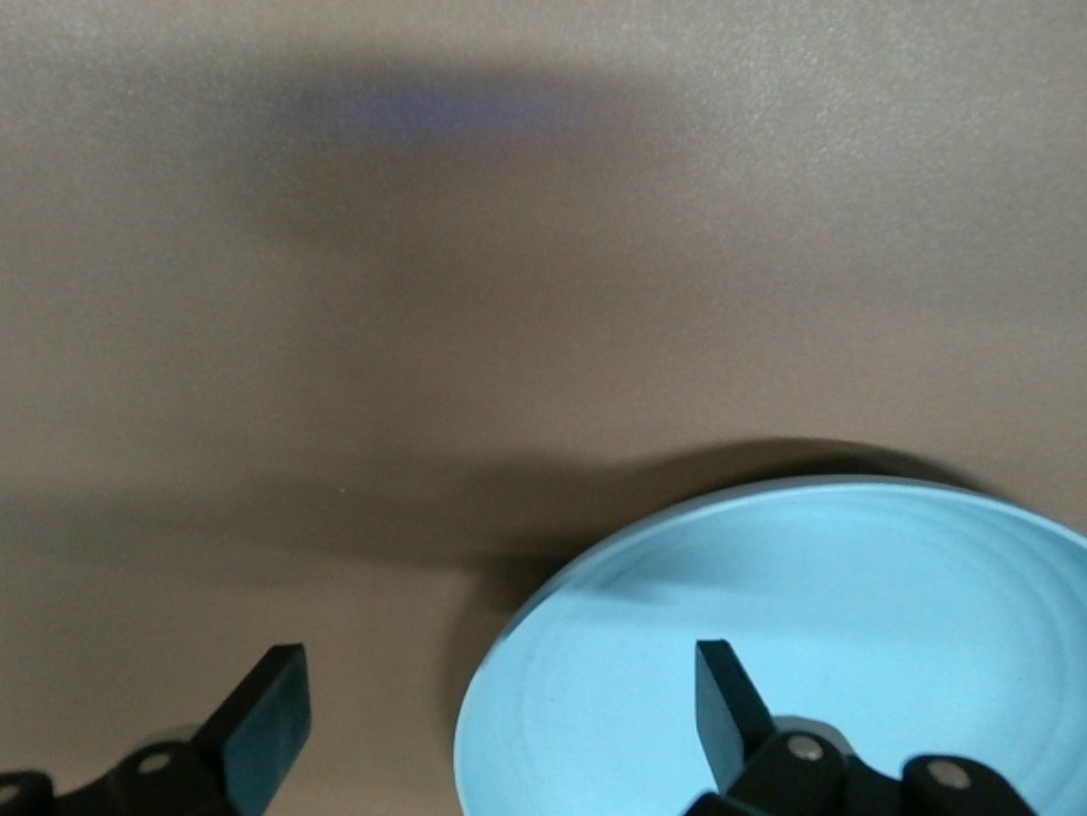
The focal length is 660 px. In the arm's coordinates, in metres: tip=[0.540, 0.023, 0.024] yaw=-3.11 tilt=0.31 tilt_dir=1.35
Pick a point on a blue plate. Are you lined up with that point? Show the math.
Blue plate: pixel (904, 612)
Where the gripper would land: (515, 583)
Error right in the image ≈ 0.109 m
Error up in the image ≈ -0.004 m
Image right, in the arm's axes = (cos(yaw), sin(yaw)) = (cos(-3.11), sin(-3.11)) = (-1.000, -0.032)
Image up, in the arm's axes = (-sin(yaw), cos(yaw)) = (0.032, -1.000)
Move = error right * image right + error up * image up = 0.109 * (-1.000, -0.032) + (-0.004) * (0.032, -1.000) = (-0.109, 0.001) m
New position = tip + move = (0.540, 0.023) + (-0.109, 0.001) = (0.431, 0.024) m
Length of the move = sqrt((-0.109)^2 + 0.001^2) = 0.109 m
Lined up (within 0.02 m)? 0.109 >= 0.02, so no
